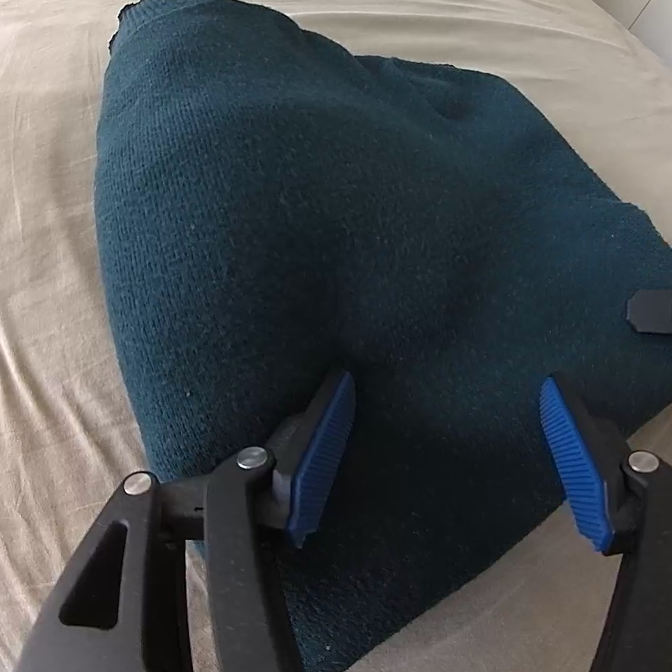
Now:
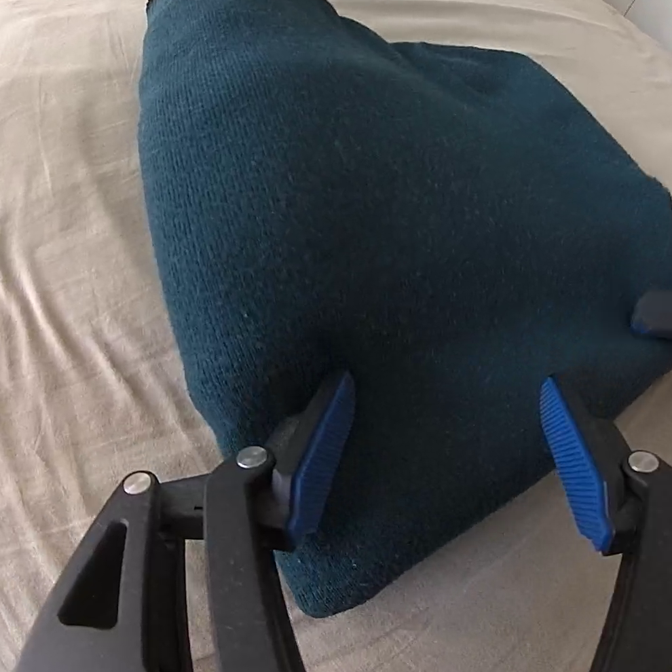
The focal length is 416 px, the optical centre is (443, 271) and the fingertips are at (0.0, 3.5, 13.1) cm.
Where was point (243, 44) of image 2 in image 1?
[187, 89]
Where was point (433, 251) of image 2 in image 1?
[379, 317]
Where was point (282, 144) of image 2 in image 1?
[223, 204]
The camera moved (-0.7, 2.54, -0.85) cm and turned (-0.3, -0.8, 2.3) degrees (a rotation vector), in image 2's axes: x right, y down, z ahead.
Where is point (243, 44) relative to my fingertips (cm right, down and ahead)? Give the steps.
Same point in image 1: (187, 89)
Lens distortion: too large to triangulate
Depth ≈ 12.3 cm
Right of the camera ≈ -7.3 cm
Down from the camera ≈ -8.3 cm
From the fingertips = (right, down, depth) − fingertips = (-7.3, -8.3, 12.3) − (0.0, 3.5, 13.1) = (-7.3, -11.8, -0.8) cm
Between the fingers? no
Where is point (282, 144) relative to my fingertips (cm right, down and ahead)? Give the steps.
Same point in image 1: (223, 204)
Lens distortion: too large to triangulate
Depth ≈ 11.2 cm
Right of the camera ≈ -4.7 cm
Down from the camera ≈ -3.7 cm
From the fingertips = (right, down, depth) − fingertips = (-4.7, -3.7, 11.2) − (0.0, 3.5, 13.1) = (-4.7, -7.2, -1.9) cm
Between the fingers? no
